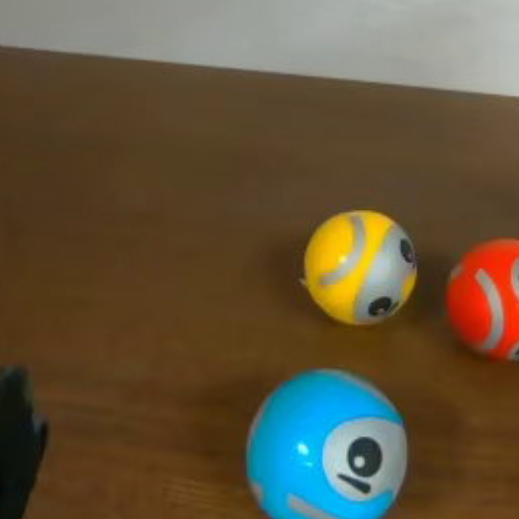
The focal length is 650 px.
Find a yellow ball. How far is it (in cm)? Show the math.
Position in the image: (361, 255)
Endpoints: (360, 211), (360, 323)
Span in pixels = 323 − 211 = 112 px
Physical span ≈ 5.7 cm
Distance from the camera = focal length × physical span ÷ span in pixels = 650 × 5.7 ÷ 112 = 33.1 cm
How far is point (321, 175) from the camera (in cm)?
48.7
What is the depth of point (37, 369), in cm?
31.3
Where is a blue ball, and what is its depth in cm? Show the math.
Position in the image: (325, 435)
Endpoints: (247, 447), (405, 447)
Span in pixels = 405 − 247 = 158 px
Physical span ≈ 5.6 cm
Distance from the camera = focal length × physical span ÷ span in pixels = 650 × 5.6 ÷ 158 = 23.0 cm
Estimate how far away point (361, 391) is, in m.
0.237
